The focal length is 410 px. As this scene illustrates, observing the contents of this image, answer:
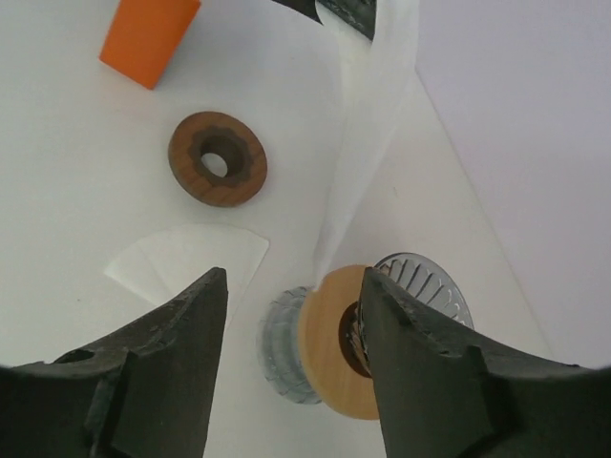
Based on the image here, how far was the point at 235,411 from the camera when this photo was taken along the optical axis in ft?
1.178

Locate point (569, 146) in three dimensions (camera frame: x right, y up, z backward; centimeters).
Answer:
(35.1, 11.0, -54.8)

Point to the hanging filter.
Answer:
(369, 125)

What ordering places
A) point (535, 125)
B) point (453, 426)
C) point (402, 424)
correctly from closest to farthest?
point (453, 426), point (402, 424), point (535, 125)

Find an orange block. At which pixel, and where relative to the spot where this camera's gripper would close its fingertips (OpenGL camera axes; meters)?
(149, 36), offset (-0.132, 0.184, -0.204)

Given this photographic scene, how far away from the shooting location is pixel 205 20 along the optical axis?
0.481 m

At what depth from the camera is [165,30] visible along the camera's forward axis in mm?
343

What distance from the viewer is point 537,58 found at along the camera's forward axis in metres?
0.549

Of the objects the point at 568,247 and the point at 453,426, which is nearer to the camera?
the point at 453,426

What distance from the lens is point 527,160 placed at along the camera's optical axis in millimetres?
592

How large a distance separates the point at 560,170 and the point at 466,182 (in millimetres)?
133

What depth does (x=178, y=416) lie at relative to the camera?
0.086 m

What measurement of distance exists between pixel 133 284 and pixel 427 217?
40.0 cm

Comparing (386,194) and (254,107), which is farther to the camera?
(386,194)

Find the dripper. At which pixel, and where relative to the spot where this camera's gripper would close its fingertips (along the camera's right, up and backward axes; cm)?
(335, 338), offset (2.6, -6.5, -16.0)

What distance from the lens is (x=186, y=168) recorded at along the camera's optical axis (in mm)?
380

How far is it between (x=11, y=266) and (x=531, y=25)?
25.46 inches

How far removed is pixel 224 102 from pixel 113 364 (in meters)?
0.430

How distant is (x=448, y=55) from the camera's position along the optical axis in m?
0.641

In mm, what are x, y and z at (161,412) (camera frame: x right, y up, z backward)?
(-27, -34, -76)
